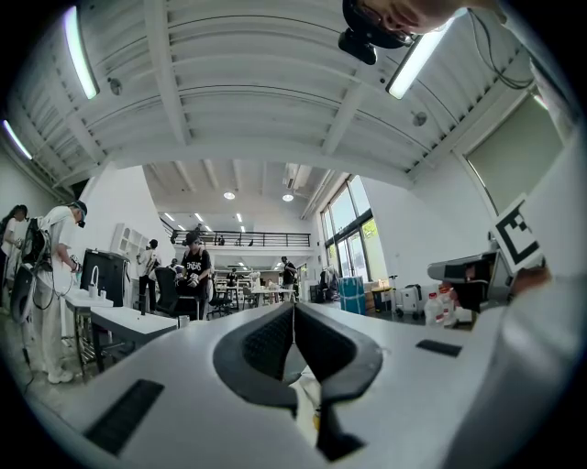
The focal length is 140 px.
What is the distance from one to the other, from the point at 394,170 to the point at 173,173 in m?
8.21

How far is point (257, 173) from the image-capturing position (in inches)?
235.17

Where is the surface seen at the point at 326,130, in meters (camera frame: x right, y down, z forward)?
(0.486, -1.372, 1.559)

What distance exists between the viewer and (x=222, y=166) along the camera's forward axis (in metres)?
5.46

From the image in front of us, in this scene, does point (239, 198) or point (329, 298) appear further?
point (239, 198)

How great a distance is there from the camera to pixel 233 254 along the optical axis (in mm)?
6306

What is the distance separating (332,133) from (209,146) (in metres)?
1.57

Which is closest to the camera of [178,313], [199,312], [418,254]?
[178,313]

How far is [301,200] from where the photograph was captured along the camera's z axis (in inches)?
295.15

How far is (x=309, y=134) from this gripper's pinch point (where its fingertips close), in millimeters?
2062

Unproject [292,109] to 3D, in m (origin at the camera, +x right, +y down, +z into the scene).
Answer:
(0.021, -1.447, 1.290)

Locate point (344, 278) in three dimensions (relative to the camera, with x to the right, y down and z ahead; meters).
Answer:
(1.243, 1.050, 2.983)

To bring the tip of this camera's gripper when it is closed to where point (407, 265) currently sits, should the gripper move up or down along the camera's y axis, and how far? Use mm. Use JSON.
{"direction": "down", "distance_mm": 607}

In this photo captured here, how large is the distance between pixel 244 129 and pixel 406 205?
127.93 inches

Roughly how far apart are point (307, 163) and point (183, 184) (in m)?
7.25

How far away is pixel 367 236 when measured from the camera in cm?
404.9

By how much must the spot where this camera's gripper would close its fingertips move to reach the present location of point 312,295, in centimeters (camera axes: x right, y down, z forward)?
(109.0, 306.2, 644.1)

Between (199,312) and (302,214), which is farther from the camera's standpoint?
(302,214)

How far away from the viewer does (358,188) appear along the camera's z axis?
4.42 m

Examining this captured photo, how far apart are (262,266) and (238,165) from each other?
193.34 inches

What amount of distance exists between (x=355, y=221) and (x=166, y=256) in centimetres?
674.1

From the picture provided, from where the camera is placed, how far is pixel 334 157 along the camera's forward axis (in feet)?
5.79

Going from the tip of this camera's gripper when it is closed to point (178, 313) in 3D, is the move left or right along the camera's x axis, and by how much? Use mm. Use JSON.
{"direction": "left", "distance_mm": 1427}

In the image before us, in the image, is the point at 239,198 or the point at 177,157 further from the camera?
the point at 239,198

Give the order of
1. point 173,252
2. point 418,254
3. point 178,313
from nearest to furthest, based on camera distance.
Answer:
point 178,313 → point 418,254 → point 173,252

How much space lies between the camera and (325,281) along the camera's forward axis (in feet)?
18.39

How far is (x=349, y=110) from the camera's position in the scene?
44.88 inches
